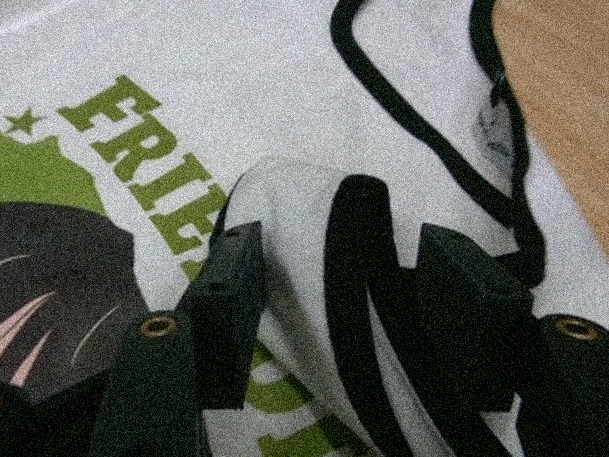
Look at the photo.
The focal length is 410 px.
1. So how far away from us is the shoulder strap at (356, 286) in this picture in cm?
8.8 centimetres
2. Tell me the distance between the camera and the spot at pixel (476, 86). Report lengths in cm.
16.5 centimetres
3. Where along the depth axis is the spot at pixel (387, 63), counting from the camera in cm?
16.7 centimetres
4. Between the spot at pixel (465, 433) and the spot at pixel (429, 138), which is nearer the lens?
the spot at pixel (465, 433)
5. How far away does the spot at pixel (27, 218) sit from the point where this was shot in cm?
12.4 centimetres
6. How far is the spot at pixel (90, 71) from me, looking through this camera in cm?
15.7 centimetres
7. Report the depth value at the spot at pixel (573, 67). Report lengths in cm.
18.0 centimetres
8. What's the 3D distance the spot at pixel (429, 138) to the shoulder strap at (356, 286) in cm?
8.1 centimetres
